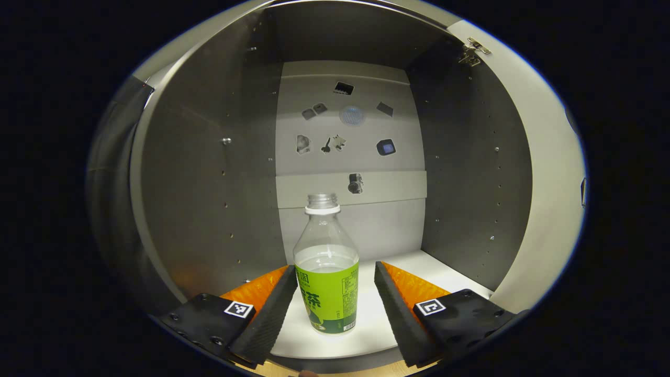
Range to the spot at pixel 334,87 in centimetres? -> Roughly 36.0 cm
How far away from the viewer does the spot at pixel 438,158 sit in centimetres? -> Roughly 33.1 cm
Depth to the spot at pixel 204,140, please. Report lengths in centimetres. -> Roughly 9.9 cm
